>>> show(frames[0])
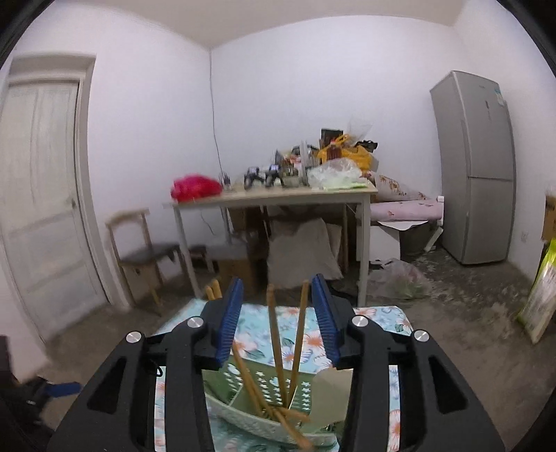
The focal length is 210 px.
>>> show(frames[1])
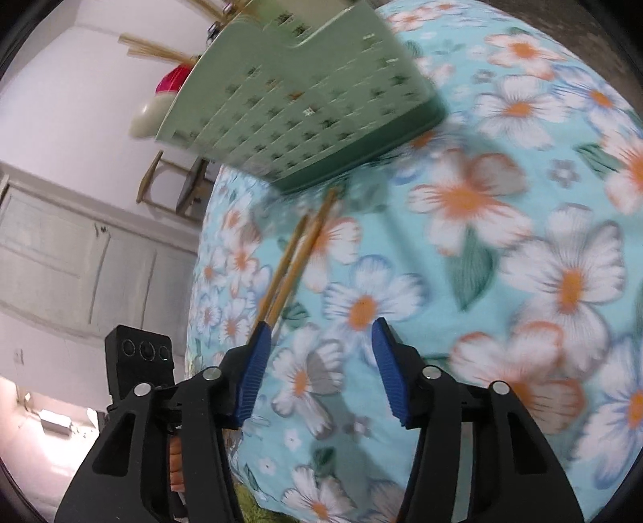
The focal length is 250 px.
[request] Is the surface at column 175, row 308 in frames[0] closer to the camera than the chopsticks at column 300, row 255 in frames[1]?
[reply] no
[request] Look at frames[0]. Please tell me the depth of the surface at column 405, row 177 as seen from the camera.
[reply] 1.80 m
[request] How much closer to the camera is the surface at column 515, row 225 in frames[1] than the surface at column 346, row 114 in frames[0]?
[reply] 1.75 m
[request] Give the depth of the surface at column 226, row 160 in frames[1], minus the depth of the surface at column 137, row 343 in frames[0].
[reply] 0.14 m
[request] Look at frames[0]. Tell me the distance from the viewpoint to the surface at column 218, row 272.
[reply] 1.90 m
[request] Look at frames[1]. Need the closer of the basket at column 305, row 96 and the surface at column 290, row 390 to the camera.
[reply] the basket at column 305, row 96
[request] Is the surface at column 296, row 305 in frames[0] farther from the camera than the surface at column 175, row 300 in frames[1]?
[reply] no
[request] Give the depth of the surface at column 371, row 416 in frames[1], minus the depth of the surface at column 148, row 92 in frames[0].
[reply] -1.30 m
